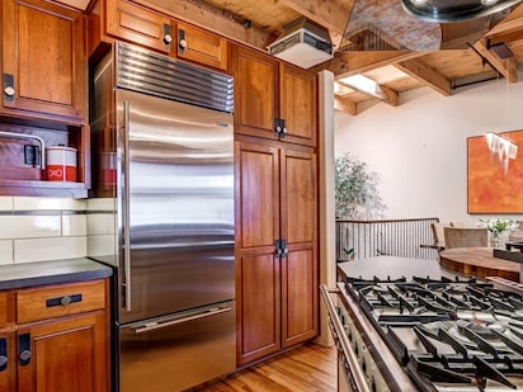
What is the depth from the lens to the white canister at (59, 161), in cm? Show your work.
Opposite edges: (61, 145), (61, 181)
Actual span across the line of sight ≈ 20.5 cm
Span in the image = 181 - 145 = 36 px
Focal length ≈ 350 px
Distance from the camera = focal length × actual span / span in the image = 350 × 20.5 / 36 = 199.3 cm
